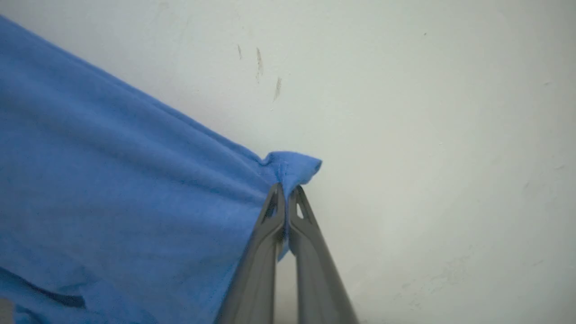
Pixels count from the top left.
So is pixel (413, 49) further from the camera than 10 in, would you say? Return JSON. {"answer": false}
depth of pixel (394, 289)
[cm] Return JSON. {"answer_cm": 29.1}
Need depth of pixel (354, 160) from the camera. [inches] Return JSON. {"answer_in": 7.7}
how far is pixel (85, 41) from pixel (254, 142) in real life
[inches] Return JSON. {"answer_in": 5.5}
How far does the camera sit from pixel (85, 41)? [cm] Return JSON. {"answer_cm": 15.2}
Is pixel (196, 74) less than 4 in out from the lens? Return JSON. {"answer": false}
